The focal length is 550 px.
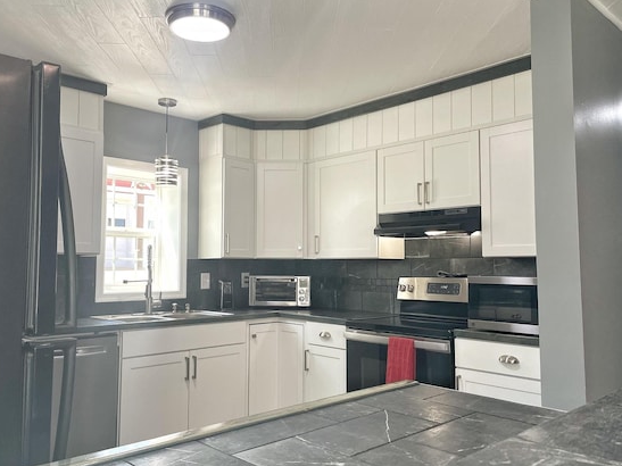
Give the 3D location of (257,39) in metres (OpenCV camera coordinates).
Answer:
(-0.28, -1.01, 2.86)

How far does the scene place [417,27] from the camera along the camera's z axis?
2746mm

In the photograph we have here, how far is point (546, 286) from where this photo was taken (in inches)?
93.3

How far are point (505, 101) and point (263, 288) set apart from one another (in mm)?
2318

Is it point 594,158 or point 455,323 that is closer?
point 594,158

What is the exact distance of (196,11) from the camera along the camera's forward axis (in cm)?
244

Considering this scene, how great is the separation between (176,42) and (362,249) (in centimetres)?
193

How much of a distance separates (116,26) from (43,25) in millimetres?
358

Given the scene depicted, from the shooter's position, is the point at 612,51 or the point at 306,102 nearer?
the point at 612,51

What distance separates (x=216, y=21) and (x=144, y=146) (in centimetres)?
188

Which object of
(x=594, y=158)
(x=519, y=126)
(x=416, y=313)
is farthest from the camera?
(x=416, y=313)

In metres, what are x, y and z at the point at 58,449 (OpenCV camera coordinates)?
(-0.78, 0.67, 1.67)

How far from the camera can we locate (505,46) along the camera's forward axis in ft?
9.87

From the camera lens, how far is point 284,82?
3.57 metres

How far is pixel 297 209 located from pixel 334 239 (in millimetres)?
430

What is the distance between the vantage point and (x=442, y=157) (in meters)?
3.52

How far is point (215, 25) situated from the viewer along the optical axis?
254cm

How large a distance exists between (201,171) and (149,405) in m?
1.93

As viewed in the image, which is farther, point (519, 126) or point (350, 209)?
point (350, 209)

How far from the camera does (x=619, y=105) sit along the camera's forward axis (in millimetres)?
2886

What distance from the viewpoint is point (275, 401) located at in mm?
4004

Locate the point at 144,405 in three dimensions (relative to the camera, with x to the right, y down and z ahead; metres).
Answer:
(-1.00, 1.04, 3.29)

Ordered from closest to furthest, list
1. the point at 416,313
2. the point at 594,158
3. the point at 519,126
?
the point at 594,158 → the point at 519,126 → the point at 416,313
